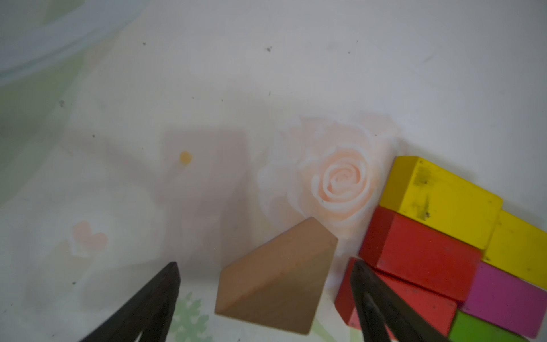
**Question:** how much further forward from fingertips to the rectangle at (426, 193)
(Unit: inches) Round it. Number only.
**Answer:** 1

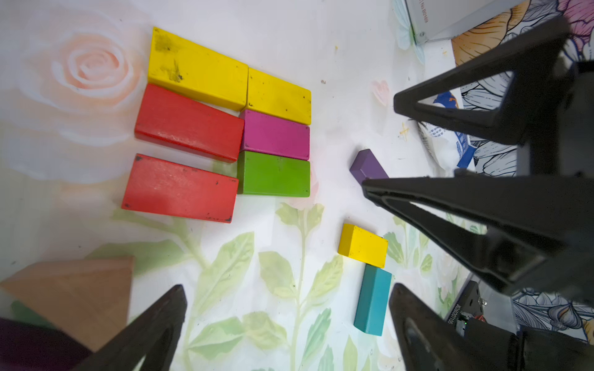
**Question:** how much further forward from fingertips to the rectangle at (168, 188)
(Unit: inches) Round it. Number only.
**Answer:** 2

